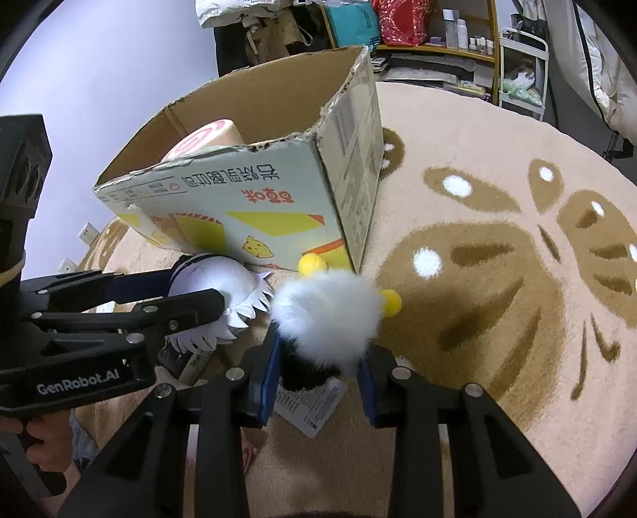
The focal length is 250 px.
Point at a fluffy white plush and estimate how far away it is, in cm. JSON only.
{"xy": [333, 312], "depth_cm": 10.0}
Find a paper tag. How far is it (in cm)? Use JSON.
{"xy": [306, 409], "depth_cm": 12.6}
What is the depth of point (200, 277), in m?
0.14
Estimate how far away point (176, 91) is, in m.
0.81
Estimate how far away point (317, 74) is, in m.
0.16
